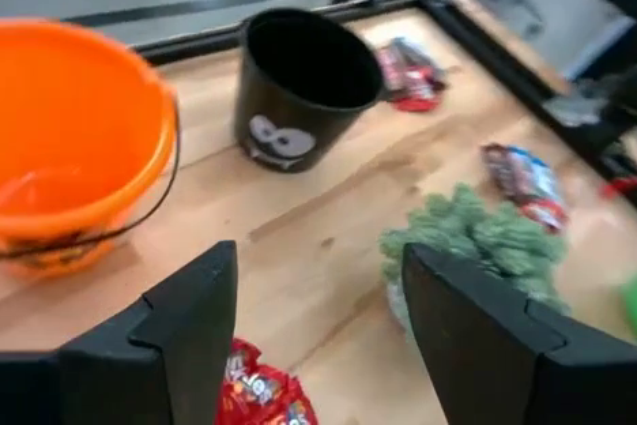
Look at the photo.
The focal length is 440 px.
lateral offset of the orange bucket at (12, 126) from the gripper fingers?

Left by 22 centimeters.

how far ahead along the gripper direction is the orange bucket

24 centimeters.

